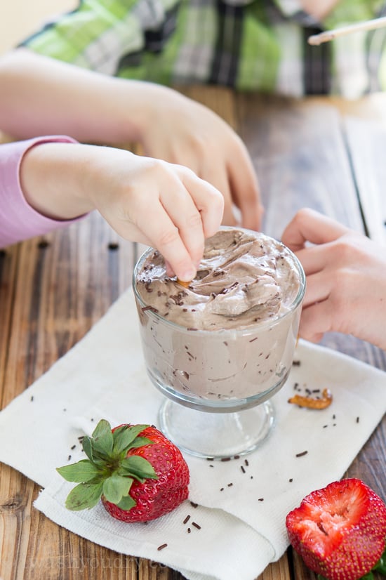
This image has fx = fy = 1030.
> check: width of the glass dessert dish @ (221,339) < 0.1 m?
Yes.
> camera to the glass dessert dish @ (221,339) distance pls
50.5 cm.
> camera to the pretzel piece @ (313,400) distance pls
59.5 cm.
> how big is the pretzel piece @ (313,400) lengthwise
2.5 cm.
